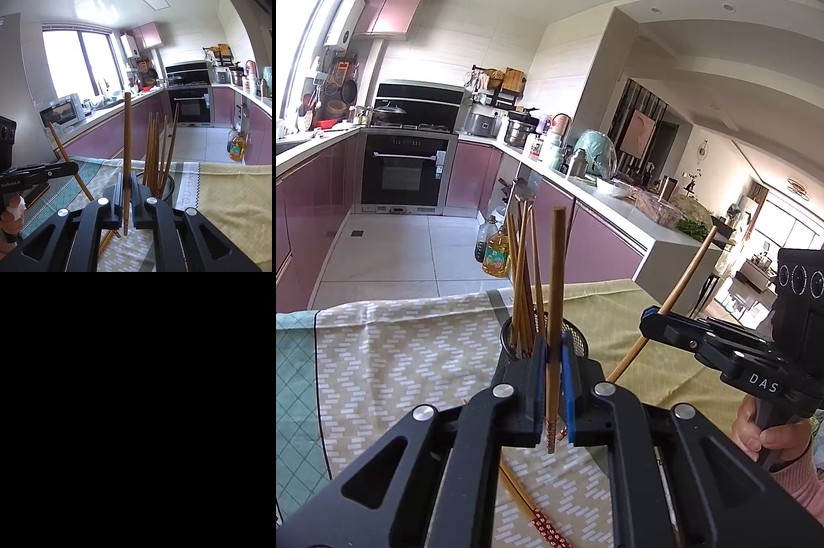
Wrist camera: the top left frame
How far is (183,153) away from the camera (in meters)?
1.644

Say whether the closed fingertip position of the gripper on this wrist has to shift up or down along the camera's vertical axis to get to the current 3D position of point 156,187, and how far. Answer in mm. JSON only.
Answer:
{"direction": "down", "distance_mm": 52}

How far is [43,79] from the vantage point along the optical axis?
1.007m

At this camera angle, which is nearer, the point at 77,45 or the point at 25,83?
the point at 25,83

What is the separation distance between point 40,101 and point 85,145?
2.492 feet

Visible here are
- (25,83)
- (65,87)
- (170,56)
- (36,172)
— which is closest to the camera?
(36,172)

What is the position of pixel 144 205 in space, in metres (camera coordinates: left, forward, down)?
(-0.006, 0.074, 0.045)

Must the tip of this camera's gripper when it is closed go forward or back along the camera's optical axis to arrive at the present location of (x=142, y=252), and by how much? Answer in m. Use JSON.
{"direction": "forward", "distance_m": 0.039}

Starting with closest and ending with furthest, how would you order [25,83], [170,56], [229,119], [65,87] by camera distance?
[25,83]
[65,87]
[229,119]
[170,56]

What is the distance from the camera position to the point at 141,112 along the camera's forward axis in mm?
1591

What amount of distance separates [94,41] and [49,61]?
39.66 inches

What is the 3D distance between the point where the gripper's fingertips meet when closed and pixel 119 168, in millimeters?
307

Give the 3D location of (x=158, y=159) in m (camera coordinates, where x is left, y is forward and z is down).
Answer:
(-0.043, 0.246, 0.045)

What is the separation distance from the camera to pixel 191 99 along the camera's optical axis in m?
2.070

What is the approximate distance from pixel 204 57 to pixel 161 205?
2.853 m

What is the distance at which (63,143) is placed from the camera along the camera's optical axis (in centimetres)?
72.1

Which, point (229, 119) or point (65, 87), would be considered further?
point (229, 119)

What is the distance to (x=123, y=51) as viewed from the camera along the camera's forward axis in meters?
2.130

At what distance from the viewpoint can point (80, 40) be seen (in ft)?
4.719

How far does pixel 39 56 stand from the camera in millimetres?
894

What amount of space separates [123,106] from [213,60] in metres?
2.141

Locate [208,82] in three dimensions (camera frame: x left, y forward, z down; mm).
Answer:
(-1387, 2012, -1028)

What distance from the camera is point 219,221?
6.97 inches

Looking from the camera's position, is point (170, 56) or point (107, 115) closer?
point (107, 115)

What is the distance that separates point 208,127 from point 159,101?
1.033 metres

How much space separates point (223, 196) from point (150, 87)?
2.391m

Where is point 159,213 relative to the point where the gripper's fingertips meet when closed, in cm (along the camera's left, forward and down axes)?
(-2.4, -6.3, -0.1)
